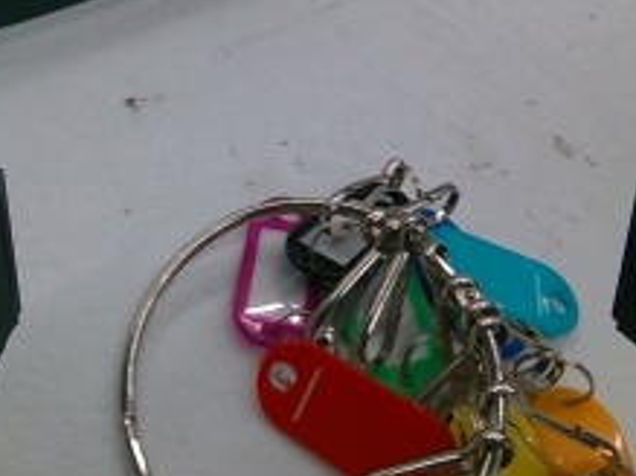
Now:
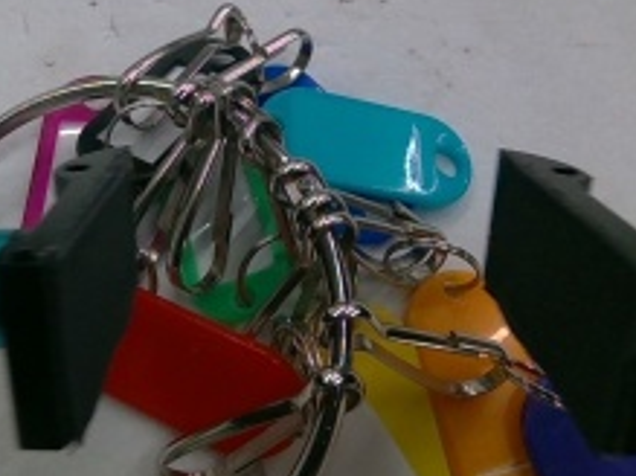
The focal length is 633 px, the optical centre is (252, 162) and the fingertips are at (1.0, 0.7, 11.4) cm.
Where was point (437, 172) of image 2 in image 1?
[552, 309]
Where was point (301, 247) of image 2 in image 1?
[460, 343]
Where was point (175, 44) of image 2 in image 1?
[363, 182]
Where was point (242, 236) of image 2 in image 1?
[405, 332]
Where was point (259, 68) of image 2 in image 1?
[422, 208]
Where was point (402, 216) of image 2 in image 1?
[532, 333]
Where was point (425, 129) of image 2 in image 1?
[543, 274]
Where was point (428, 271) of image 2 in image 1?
[547, 383]
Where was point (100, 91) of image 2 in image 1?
[293, 209]
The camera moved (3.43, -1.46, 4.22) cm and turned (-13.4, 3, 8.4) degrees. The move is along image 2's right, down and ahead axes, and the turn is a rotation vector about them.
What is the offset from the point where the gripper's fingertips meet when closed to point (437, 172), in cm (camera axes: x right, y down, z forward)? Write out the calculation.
Match in image 1: (552, 309)
Lens distortion: small
Without the rotation = (552, 309) rotated by (13.4, -3, -8.4) degrees = (514, 116)
Parallax in x = 514 − 437 = 77 px
Pixels from centre = 514 − 252 = 262 px
Depth = (focal length × move right − pixels from centre × move ahead) ÷ parallax = (633 × 3.43 − 262 × 4.22) ÷ 77 = (2171.19 − 1105.64) ÷ 77 = 1065.55 ÷ 77 = 13.8 cm
Right of the camera = (x − centre x) × depth ÷ focal length = (437 − 252) × 13.8 ÷ 633 = 4.0 cm
Down from the camera = (y − centre y) × depth ÷ focal length = (172 − 162) × 13.8 ÷ 633 = 0.2 cm
Offset = (right, down, depth) − fingertips = (4.0, 0.2, 13.8) − (1.0, 0.7, 11.4) = (3.0, -0.5, 2.4) cm
Would the fingertips close on that exact spot? no
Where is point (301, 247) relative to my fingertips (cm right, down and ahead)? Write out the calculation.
Match in image 1: (460, 343)
Lens distortion: small
Without the rotation = (460, 343) rotated by (13.4, -3, -8.4) degrees = (430, 161)
Parallax in x = 430 − 301 = 129 px
Pixels from centre = 430 − 252 = 178 px
Depth = (focal length × move right − pixels from centre × move ahead) ÷ parallax = (633 × 3.43 − 178 × 4.22) ÷ 129 = (2171.19 − 751.16) ÷ 129 = 1420.03 ÷ 129 = 11.0 cm
Right of the camera = (x − centre x) × depth ÷ focal length = (301 − 252) × 11.0 ÷ 633 = 0.9 cm
Down from the camera = (y − centre y) × depth ÷ focal length = (247 − 162) × 11.0 ÷ 633 = 1.5 cm
Offset = (right, down, depth) − fingertips = (0.9, 1.5, 11.0) − (1.0, 0.7, 11.4) = (-0.1, 0.8, -0.4) cm
Would the fingertips close on that exact spot? yes
